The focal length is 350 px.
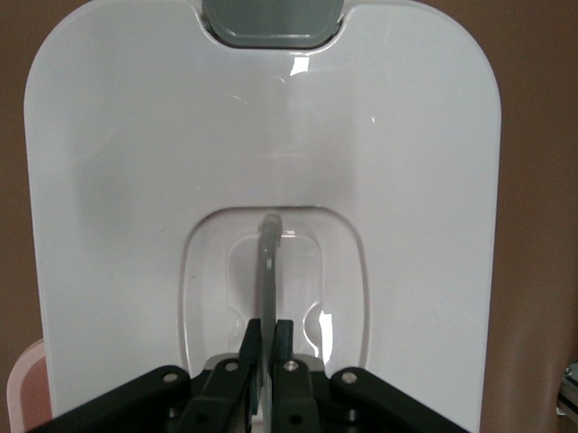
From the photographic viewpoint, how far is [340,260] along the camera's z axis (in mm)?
181

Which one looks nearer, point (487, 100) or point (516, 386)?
point (487, 100)

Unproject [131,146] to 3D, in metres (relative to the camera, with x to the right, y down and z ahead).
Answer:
(-0.076, -0.035, 0.165)

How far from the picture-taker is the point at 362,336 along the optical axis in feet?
0.609

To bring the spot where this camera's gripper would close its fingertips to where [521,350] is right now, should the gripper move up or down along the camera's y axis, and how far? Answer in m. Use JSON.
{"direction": "down", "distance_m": 0.119}

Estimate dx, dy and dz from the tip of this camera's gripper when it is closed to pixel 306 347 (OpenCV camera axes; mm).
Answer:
(18, 6, 22)

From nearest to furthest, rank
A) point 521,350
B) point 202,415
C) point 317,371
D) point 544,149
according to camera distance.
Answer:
point 202,415 < point 317,371 < point 544,149 < point 521,350

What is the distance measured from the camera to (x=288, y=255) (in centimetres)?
18.0

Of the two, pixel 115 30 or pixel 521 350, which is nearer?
pixel 115 30

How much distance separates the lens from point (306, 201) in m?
0.176

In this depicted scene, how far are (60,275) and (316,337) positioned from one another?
0.132 m

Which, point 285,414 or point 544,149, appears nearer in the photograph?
point 285,414

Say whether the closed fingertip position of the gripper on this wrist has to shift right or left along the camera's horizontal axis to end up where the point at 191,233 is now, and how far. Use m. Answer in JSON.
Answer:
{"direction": "left", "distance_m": 0.040}

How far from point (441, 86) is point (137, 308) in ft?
0.613

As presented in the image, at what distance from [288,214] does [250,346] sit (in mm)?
68

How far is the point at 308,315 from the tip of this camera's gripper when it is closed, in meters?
0.030

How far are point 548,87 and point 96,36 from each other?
19.24 inches

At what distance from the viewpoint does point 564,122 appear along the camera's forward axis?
43.2 centimetres

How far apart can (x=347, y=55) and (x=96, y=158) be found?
5.03 inches

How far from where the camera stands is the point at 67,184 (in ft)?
0.536

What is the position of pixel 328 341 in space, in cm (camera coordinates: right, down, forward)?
(1.9, 6.5, 18.6)

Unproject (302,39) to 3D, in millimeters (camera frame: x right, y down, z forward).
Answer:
(5, -83, 159)

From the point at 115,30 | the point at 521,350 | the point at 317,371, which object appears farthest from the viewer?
the point at 521,350

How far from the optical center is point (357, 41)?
0.536 feet

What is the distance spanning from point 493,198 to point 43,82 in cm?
22.4

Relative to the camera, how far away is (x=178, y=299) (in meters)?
0.178

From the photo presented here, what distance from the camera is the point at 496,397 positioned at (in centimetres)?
49.2
